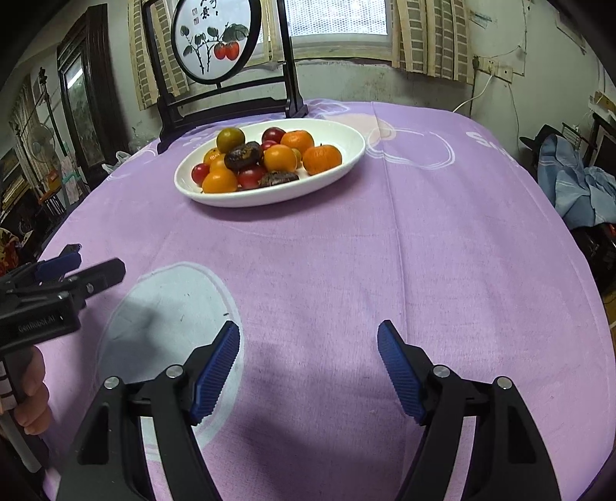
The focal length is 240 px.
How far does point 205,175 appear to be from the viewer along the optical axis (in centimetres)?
25.8

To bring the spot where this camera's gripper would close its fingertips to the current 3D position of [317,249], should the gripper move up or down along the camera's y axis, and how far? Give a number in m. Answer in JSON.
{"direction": "up", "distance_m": 0.047}

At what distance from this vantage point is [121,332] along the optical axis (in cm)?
15.4

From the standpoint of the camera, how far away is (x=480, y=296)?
0.143 metres

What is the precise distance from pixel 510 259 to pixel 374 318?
14.6 centimetres

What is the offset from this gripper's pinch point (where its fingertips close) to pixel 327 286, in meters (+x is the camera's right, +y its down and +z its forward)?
(0.012, -0.019, 0.042)

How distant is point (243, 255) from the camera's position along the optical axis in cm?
19.9

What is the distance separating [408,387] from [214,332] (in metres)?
0.132

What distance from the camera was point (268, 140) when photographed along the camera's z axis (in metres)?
0.291

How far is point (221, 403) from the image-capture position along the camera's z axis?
12.0cm

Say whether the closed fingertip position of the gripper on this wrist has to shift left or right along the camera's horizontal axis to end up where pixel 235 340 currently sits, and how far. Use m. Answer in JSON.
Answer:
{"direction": "left", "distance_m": 0.037}

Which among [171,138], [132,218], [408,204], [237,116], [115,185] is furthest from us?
[171,138]

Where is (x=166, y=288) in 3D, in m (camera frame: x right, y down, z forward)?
(-0.126, 0.023, 0.182)

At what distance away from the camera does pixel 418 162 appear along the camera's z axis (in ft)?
0.883

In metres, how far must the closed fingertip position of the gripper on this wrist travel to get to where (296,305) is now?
0.036

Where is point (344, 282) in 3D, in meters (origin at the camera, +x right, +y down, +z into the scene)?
(0.026, 0.015, 0.171)

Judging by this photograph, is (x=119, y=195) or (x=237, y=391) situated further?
(x=119, y=195)

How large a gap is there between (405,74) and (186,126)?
88.5 cm

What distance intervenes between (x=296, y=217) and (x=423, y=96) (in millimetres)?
1014

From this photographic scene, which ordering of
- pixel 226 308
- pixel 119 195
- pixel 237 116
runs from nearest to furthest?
pixel 226 308
pixel 119 195
pixel 237 116

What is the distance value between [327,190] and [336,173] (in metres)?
0.036

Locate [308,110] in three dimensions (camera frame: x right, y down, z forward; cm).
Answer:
(-0.2, -34.7, 46.3)

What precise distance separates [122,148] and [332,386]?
5.763 feet

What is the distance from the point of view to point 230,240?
0.213 m

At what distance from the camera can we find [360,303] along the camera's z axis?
159 mm

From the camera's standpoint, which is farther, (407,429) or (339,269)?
(339,269)

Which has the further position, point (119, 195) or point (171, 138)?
point (171, 138)
